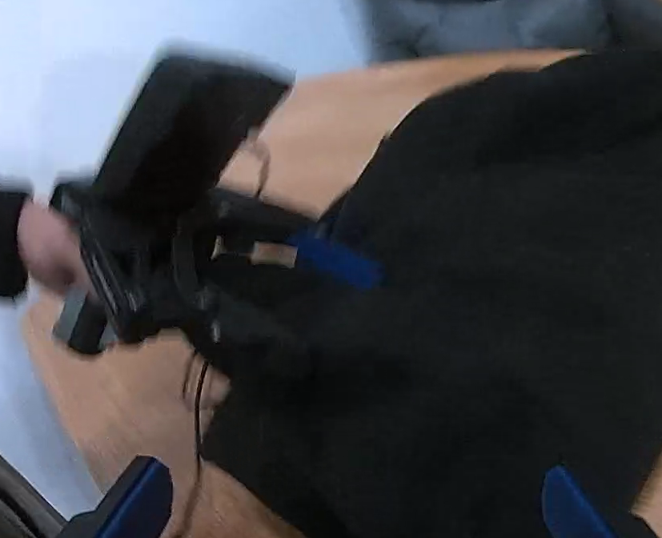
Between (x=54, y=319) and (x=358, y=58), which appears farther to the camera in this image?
(x=358, y=58)

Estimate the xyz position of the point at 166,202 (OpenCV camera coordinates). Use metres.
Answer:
(-0.078, -0.032, 0.223)

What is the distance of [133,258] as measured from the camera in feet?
0.719

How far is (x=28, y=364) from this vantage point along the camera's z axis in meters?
0.842

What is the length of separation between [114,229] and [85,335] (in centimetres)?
9.7

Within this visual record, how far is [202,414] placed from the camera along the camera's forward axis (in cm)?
40.3

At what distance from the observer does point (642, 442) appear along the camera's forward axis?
7.51 inches

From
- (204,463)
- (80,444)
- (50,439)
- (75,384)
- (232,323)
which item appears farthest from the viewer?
(50,439)

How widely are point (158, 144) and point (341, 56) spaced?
46.24 inches

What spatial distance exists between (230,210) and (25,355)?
0.842 meters

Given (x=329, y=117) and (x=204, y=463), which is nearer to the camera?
(x=204, y=463)

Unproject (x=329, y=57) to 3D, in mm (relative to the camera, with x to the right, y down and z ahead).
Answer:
(-9, -565, 1219)

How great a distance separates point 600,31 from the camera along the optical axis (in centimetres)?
93.3

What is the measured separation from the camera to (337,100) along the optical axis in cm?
74.5

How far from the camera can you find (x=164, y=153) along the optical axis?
0.200m

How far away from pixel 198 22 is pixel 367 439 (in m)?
1.006

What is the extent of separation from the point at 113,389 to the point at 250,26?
0.892 metres

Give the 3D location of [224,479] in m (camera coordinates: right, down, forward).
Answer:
(-0.082, 0.158, 0.340)

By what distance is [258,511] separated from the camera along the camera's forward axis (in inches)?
12.07

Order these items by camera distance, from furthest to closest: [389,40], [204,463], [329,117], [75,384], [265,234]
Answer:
[389,40] → [329,117] → [75,384] → [204,463] → [265,234]

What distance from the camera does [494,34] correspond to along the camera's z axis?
1.022 meters

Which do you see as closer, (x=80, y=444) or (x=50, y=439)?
(x=80, y=444)

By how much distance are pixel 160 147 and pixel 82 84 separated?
82.0 cm
